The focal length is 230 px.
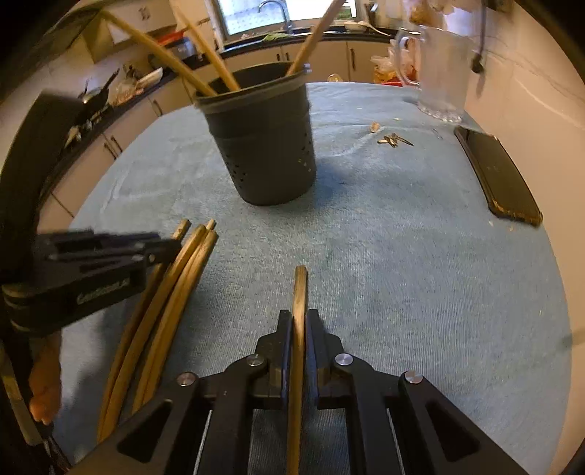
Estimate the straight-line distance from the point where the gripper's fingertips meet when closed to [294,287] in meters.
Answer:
0.020

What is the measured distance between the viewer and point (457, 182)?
0.160 meters

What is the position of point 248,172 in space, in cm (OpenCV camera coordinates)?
(-3.3, -5.9, 14.6)

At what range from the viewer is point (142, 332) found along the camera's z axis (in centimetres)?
12.6

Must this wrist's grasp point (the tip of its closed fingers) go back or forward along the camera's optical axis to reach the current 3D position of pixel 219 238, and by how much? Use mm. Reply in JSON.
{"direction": "forward", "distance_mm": 35}

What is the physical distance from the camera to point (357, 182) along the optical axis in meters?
0.173

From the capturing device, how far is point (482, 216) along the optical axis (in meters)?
0.139

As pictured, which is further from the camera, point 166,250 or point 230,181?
point 230,181

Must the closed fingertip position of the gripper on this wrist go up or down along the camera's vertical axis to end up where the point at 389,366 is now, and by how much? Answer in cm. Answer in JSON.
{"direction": "down", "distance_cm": 2.2}

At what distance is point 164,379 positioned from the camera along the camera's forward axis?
114mm

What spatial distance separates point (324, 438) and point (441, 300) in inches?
4.08

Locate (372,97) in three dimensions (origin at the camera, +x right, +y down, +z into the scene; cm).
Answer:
(11.8, -24.8, 27.0)

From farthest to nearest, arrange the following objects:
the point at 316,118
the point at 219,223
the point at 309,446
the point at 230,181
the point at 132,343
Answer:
1. the point at 316,118
2. the point at 230,181
3. the point at 219,223
4. the point at 132,343
5. the point at 309,446

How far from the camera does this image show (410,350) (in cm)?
10.4

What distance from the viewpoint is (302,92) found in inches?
4.33

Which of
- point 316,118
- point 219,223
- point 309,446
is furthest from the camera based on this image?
point 316,118

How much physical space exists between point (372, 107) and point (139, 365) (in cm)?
37.9

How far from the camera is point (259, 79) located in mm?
131

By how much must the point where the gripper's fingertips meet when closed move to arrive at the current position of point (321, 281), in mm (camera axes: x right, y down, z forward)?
(14, -22, 5)

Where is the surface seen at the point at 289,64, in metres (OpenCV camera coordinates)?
(-0.005, -0.136, 0.115)

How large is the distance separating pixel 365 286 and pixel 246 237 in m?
0.089

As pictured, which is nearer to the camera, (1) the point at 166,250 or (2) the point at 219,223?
(1) the point at 166,250

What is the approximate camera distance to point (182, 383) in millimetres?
61

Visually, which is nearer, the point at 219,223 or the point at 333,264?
the point at 333,264

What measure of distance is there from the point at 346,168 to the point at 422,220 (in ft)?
0.266

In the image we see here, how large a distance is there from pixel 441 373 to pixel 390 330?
0.137 ft

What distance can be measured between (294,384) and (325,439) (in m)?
0.036
